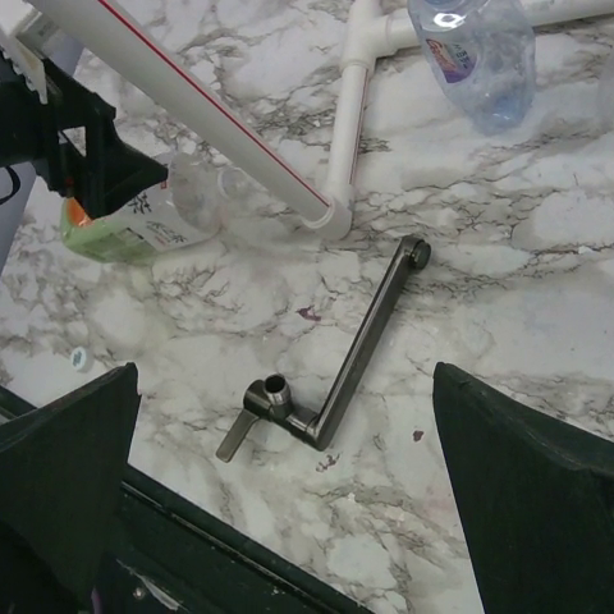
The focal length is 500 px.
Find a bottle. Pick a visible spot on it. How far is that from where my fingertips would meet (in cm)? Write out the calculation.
Where the fingertips would meet: at (283, 376), depth ≈ 14.9 cm
Bottle: at (476, 41), depth ≈ 30.4 cm
Ahead = object depth - fingertip depth = 30.4 - 14.9 = 15.5 cm
Right of the fingertips ≈ 11.2 cm
Down from the fingertips ≈ -18.4 cm
Distance = sqrt(ahead^2 + right^2 + down^2) = sqrt(15.5^2 + 11.2^2 + (-18.4)^2) = 26.5 cm
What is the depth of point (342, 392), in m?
0.41
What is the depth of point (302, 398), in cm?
45.4
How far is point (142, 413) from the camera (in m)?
0.54
